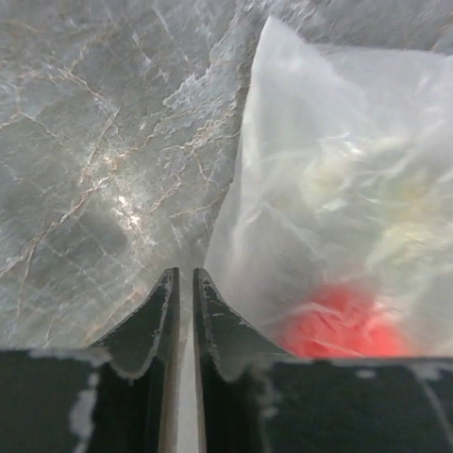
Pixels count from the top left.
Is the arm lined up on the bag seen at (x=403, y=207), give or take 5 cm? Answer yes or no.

No

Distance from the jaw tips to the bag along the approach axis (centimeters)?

About 5.2 cm

